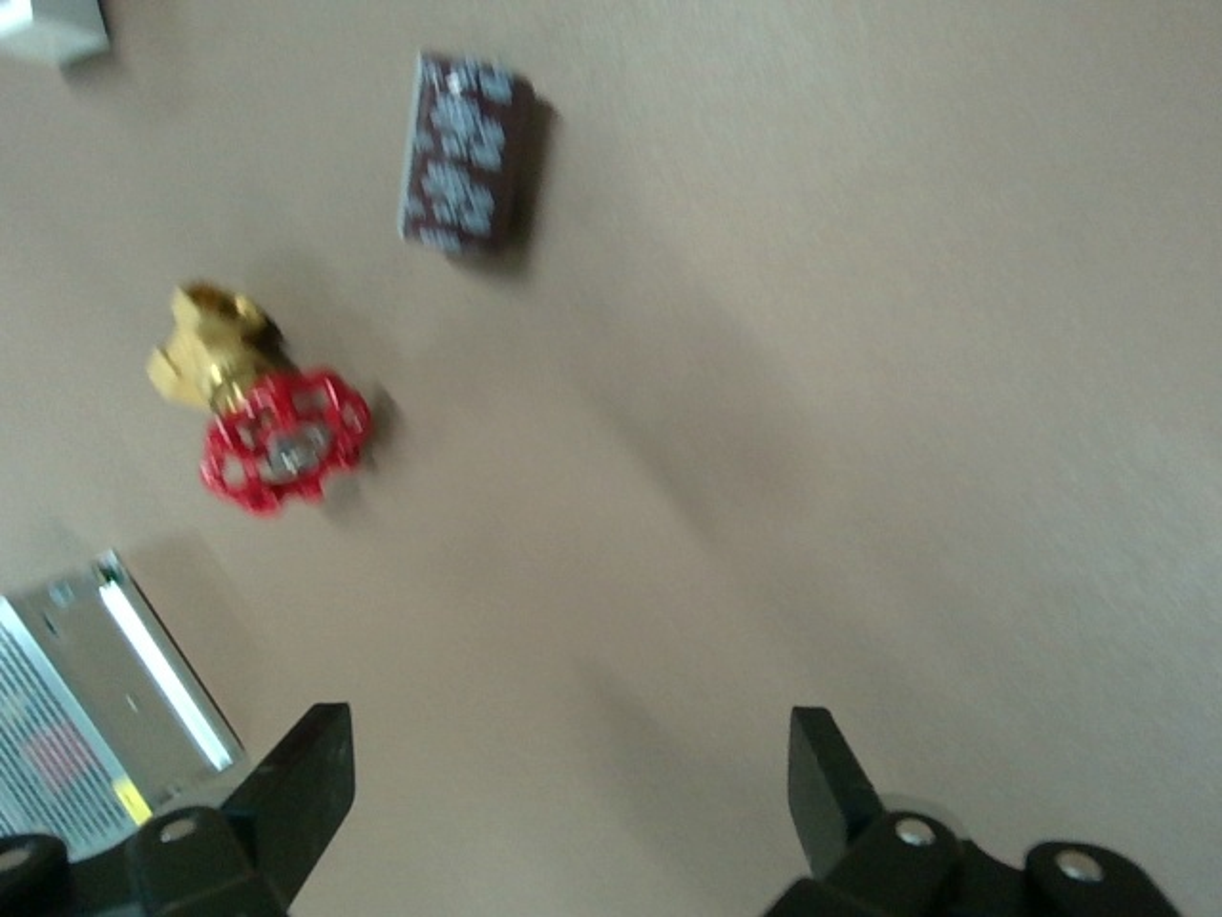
**Question:** From end to end, how long is the dark brown cylindrical electrolytic capacitor @ [468, 125] (inches)? Reply in plain English.
**Answer:** That's around 1.8 inches.

**Question:** the dark brown cylindrical electrolytic capacitor @ [468, 125] how wide
Report lengths in inches. Reply in plain English.
**Answer:** roughly 1.1 inches

**Question:** Compute the depth of the dark brown cylindrical electrolytic capacitor @ [468, 125] in camera coordinates. Report lengths in inches. Reply in plain English.
**Answer:** Estimated at 7.3 inches.

